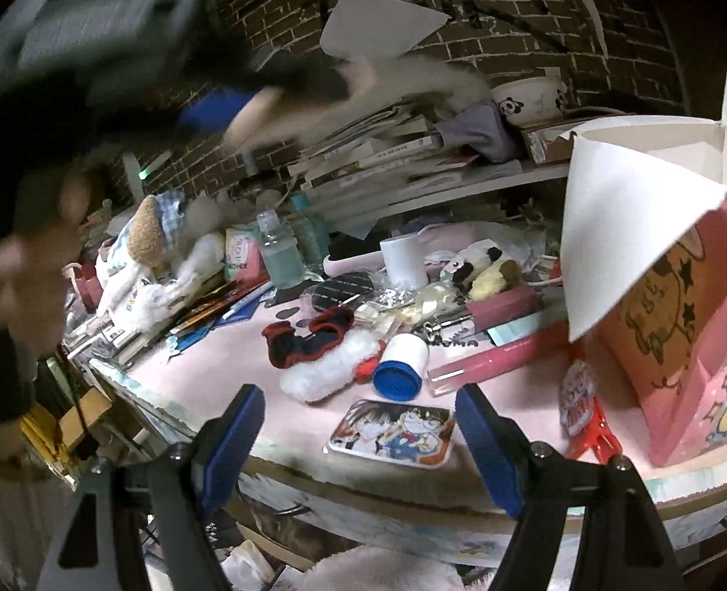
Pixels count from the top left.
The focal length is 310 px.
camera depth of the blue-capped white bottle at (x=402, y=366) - 17.2cm
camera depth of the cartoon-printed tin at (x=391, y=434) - 15.4cm
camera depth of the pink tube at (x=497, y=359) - 17.3cm
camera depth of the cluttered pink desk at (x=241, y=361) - 27.7cm
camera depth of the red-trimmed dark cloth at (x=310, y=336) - 20.8cm
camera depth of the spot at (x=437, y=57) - 52.6cm
